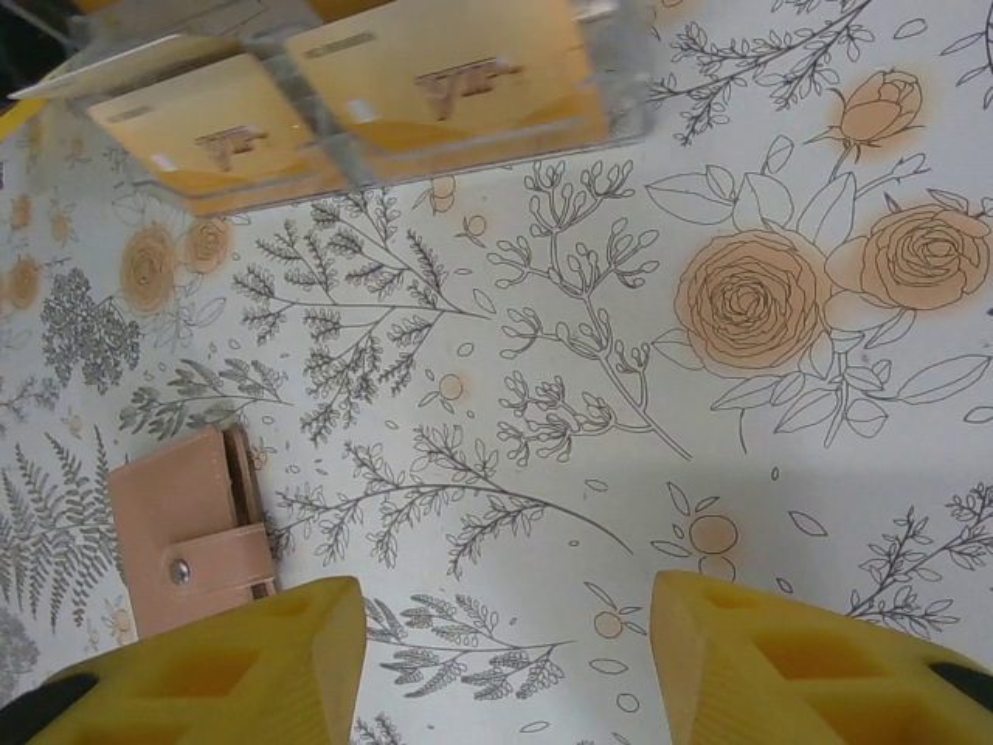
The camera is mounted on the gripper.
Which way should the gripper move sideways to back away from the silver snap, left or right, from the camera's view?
right
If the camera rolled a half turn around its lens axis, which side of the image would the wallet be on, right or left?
right
